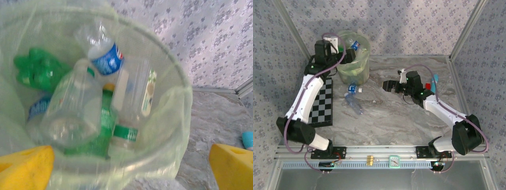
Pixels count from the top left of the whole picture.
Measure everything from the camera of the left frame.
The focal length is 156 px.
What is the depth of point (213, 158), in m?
0.089
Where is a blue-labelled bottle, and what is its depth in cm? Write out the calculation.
Location: (105, 59)
Opposite edges: (89, 59), (116, 45)
Size in pixels = sqrt((116 - 89)**2 + (59 - 45)**2) = 30 px
Actual size ~ 5.5 cm
Depth = focal length * actual size / size in pixels = 156 * 5.5 / 30 = 28.6 cm
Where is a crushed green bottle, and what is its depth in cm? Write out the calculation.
Location: (37, 71)
Opposite edges: (28, 85), (49, 53)
Size in pixels = sqrt((49 - 28)**2 + (85 - 53)**2) = 38 px
Actual size ~ 5.8 cm
Depth = focal length * actual size / size in pixels = 156 * 5.8 / 38 = 23.8 cm
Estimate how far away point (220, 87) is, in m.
0.770
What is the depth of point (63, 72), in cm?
24.9
